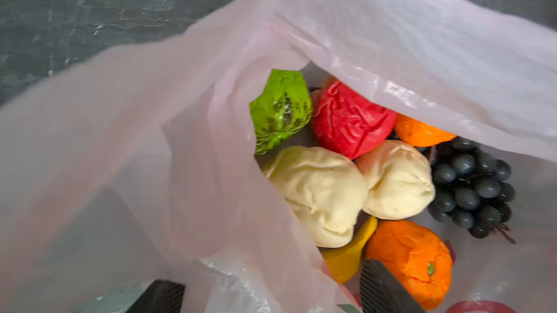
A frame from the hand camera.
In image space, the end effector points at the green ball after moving up.
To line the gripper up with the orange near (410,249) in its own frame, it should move 10.8 cm right and 8.7 cm down.
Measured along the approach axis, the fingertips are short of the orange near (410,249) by 8.9 cm.
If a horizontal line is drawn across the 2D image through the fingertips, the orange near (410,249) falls above it.
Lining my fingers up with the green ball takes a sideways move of 0.7 cm right.
